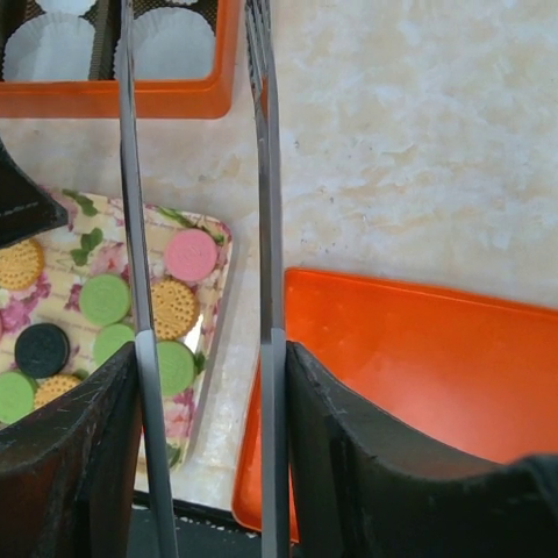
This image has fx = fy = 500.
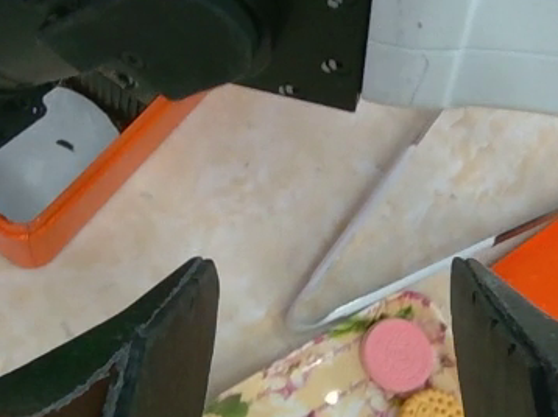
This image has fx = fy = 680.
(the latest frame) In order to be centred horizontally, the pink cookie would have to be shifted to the left.
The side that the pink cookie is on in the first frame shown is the left.
